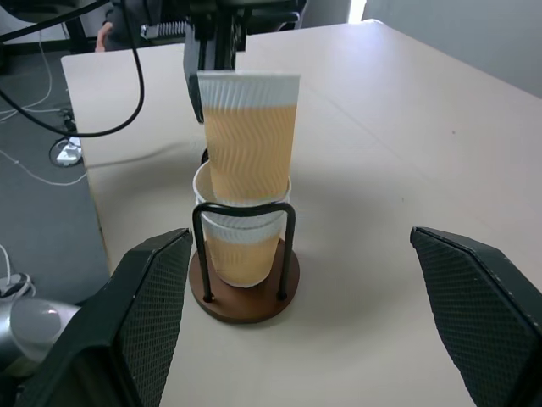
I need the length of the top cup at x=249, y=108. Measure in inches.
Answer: around 3.1 in
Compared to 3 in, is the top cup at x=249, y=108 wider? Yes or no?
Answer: no
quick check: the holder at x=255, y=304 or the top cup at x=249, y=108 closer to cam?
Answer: the top cup
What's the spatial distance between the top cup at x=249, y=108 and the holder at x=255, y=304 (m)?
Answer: around 0.155 m
